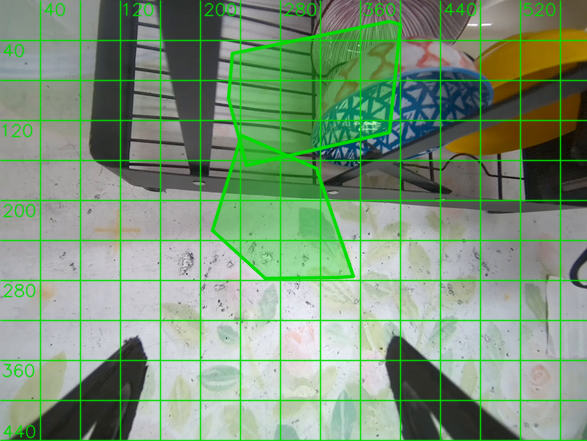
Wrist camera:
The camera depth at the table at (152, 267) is 19.4 centimeters.
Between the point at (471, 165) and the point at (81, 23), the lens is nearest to the point at (81, 23).
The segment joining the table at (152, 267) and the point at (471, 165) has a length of 35.5 centimeters.
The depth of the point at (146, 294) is 19.1 centimeters.
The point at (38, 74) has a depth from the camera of 17.2 centimeters.
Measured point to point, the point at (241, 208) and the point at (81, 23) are 19.6 centimeters apart.
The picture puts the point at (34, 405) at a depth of 16.4 centimeters.
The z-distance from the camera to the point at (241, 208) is 22.0 centimeters.
